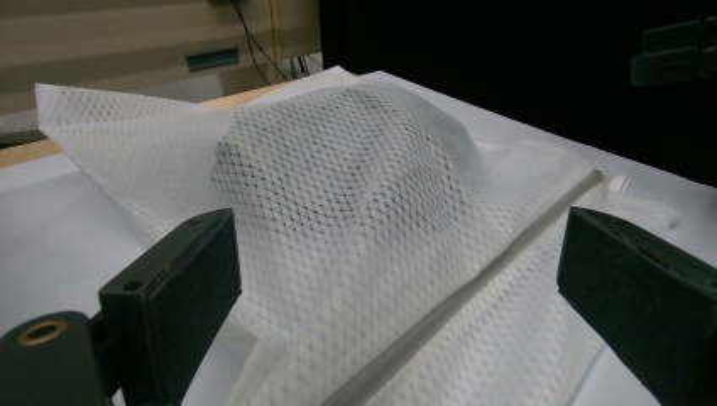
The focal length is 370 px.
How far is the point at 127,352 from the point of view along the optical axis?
6.2 centimetres

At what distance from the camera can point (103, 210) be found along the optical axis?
0.999 ft

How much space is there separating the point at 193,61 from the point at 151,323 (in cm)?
155.8

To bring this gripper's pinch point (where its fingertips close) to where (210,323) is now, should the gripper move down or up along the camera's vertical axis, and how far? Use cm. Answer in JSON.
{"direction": "down", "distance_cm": 2.0}

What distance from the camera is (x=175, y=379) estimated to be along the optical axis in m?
0.068

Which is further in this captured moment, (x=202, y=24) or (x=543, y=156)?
(x=202, y=24)

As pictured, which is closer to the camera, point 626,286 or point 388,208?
point 626,286

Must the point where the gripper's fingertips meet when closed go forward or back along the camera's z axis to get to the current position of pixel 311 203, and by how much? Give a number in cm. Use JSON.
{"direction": "forward", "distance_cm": 13.6}

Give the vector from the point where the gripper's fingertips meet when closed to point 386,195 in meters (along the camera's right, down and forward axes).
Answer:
(0.008, -0.012, 0.116)

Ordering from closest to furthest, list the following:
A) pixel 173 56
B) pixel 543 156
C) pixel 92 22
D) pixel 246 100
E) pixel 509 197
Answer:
pixel 509 197, pixel 543 156, pixel 246 100, pixel 92 22, pixel 173 56

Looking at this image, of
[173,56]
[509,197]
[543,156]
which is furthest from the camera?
[173,56]

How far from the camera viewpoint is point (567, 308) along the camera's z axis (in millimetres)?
242

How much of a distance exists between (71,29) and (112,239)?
123.2 cm

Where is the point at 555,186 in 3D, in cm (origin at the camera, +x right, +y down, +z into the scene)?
(16.6, -1.4, 30.8)

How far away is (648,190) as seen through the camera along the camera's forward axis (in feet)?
1.154

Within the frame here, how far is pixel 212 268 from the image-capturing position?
82mm

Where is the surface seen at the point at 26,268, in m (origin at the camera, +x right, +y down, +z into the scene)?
(-0.231, 0.045, 0.252)

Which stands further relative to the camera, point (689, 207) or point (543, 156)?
point (543, 156)

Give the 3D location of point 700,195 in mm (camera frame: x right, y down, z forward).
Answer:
(324, -7, 345)

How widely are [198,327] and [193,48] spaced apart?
1540 millimetres

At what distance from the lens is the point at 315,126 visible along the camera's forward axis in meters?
0.277

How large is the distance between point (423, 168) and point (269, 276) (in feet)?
0.410

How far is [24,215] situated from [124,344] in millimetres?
329

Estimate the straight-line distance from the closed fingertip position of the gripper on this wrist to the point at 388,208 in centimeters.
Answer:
11.3

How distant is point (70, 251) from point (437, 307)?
0.264 meters

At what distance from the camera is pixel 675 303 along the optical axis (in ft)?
0.215

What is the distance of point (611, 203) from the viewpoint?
32.6cm
